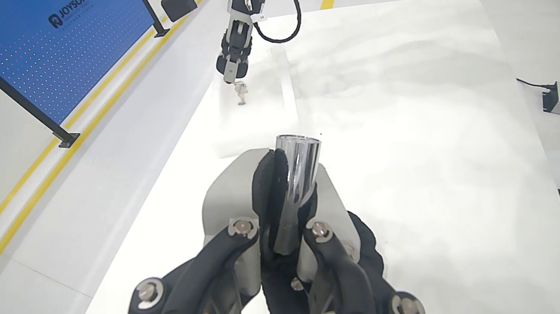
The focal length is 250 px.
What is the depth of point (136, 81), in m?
2.152
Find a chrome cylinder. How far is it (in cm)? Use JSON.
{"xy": [297, 154], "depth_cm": 10.5}
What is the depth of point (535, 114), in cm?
100.5
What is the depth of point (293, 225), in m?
0.109
